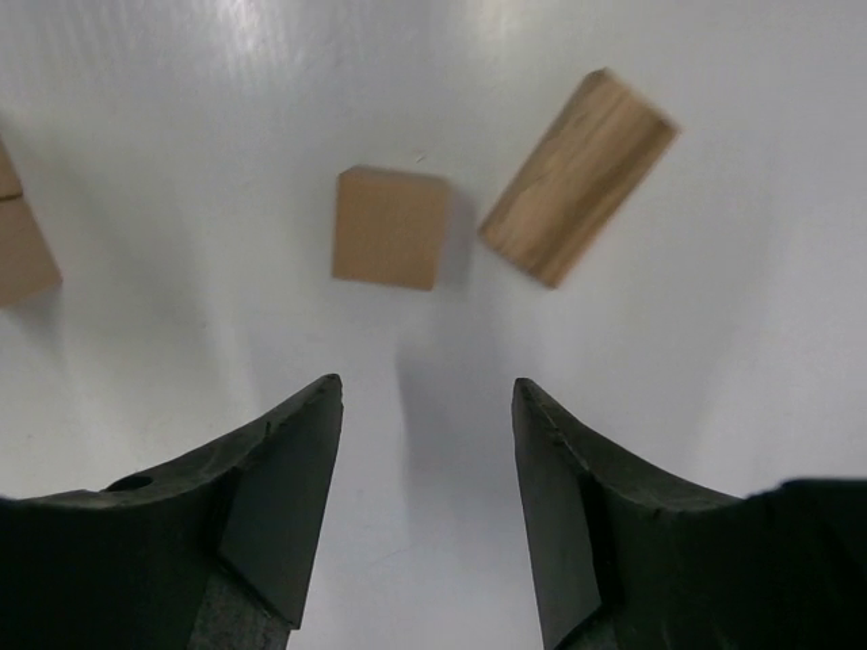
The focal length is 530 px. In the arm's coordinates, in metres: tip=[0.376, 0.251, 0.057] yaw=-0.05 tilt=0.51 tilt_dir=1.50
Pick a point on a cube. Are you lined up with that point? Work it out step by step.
Cube: pixel (390, 228)
Going straight down, the gripper lands at: (429, 330)
Offset right in the picture ≈ -0.009 m
Offset up in the picture ≈ 0.043 m
Picture right, in the arm's axes = (cos(yaw), sin(yaw)) = (cos(-0.05), sin(-0.05)) = (0.999, -0.050)
Picture up, in the arm's axes = (-sin(yaw), cos(yaw)) = (0.050, 0.999)
Move = offset right · picture right + offset up · picture up = -0.009 · (0.999, -0.050) + 0.043 · (0.050, 0.999) = (-0.007, 0.043) m
Target = tip + move = (0.376, 0.251) + (-0.007, 0.043) = (0.369, 0.294) m
Length of the move = √((-0.007)² + 0.043²) = 0.044 m
Lined up (within 0.02 m)? 0.044 ≥ 0.02, so no
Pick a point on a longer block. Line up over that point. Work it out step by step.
Longer block: pixel (579, 180)
Going straight down, the gripper lands at: (429, 330)
Offset right in the picture ≈ 0.045 m
Offset up in the picture ≈ 0.053 m
Picture right, in the arm's axes = (cos(yaw), sin(yaw)) = (cos(-0.05), sin(-0.05)) = (0.999, -0.050)
Picture up, in the arm's axes = (-sin(yaw), cos(yaw)) = (0.050, 0.999)
Move = offset right · picture right + offset up · picture up = 0.045 · (0.999, -0.050) + 0.053 · (0.050, 0.999) = (0.048, 0.051) m
Target = tip + move = (0.376, 0.251) + (0.048, 0.051) = (0.424, 0.302) m
Length of the move = √(0.048² + 0.051²) = 0.070 m
Already lined up (within 0.02 m)? 0.070 ≥ 0.02, so no
